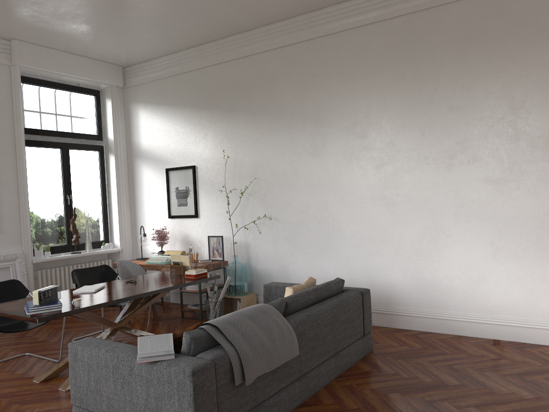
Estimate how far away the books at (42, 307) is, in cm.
412.0
